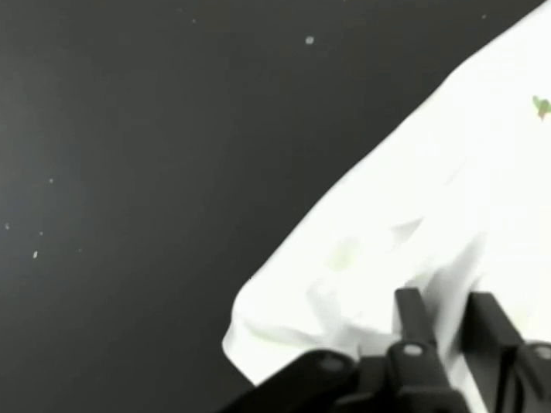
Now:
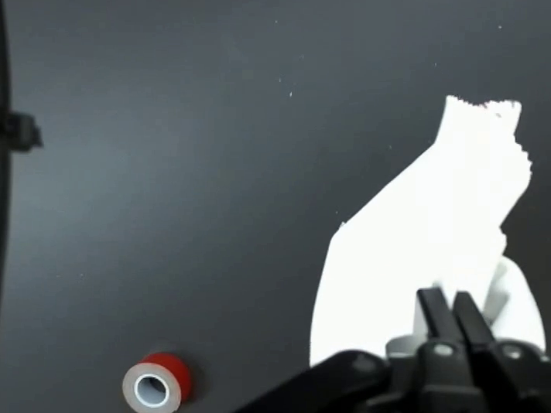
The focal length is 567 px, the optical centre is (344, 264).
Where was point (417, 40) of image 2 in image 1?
[300, 150]
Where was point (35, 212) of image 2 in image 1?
out of view
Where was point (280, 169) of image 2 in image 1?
[38, 390]
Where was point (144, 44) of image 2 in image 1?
out of view
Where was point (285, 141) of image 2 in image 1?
[40, 340]
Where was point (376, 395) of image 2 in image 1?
on the gripper
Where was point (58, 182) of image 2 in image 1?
out of view
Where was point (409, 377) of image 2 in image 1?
on the gripper
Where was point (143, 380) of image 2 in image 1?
out of view
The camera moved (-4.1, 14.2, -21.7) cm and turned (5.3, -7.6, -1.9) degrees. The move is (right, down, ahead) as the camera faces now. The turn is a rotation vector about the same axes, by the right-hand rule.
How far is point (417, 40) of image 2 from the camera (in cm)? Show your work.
In image 1: (300, 150)
Lens distortion: small
Without the rotation = (300, 150) rotated by (-5.3, 7.6, 1.9) degrees = (378, 204)
Shift in y = 204 - 40 = 164 px
Pixels from centre = 204 - 264 = -60 px
Depth = (focal length · move down - pixels from centre · move ahead) / shift = (567 · 14.2 - (-60) · (-21.7)) / 164 = (8051.4 - 1302) / 164 = 6749.4 / 164 = 41.2 cm
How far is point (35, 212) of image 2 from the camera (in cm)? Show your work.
In image 1: out of view, so can't triangulate
Estimated depth ≈ 48.3 cm
